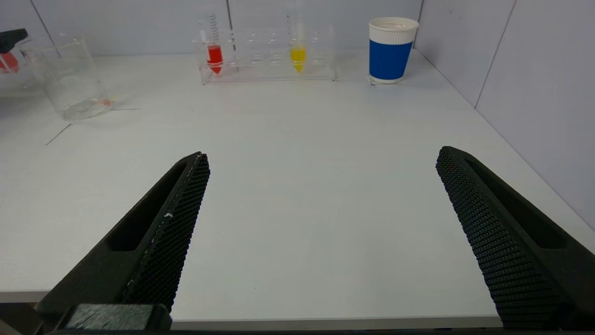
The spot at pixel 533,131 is three centimetres above the table.
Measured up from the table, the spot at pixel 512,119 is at three centimetres.
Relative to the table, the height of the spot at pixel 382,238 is zero centimetres.
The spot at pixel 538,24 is thirteen centimetres above the table.
